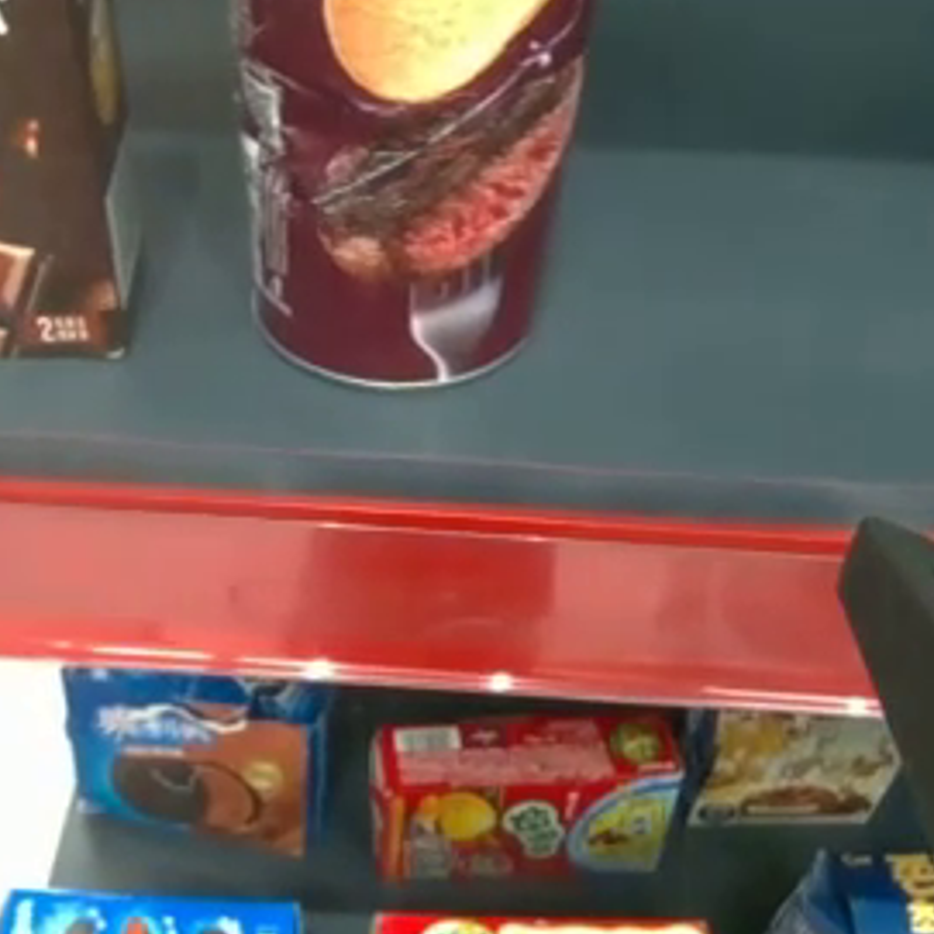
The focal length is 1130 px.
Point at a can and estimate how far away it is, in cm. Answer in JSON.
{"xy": [408, 77], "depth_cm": 19.6}
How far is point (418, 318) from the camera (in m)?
0.232
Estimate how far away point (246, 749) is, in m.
0.563
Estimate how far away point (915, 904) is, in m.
0.426
